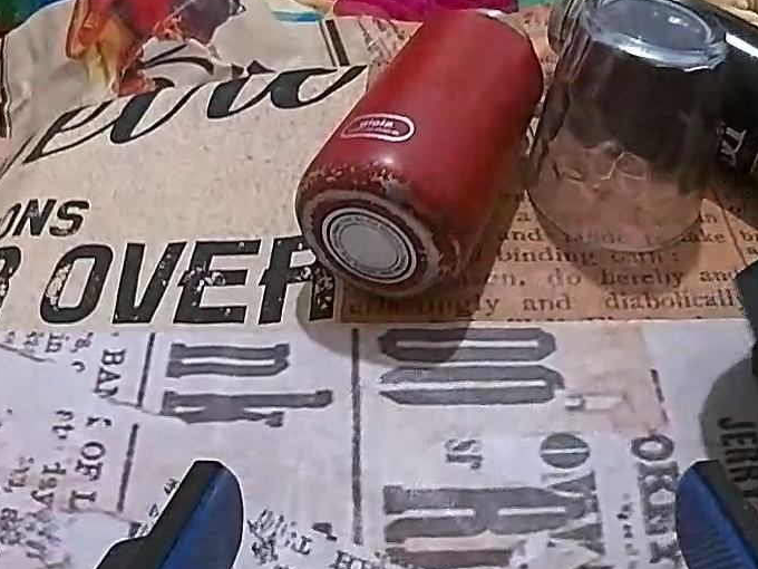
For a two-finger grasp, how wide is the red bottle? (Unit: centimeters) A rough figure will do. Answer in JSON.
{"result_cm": 5}
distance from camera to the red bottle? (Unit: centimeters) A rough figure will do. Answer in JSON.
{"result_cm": 19}
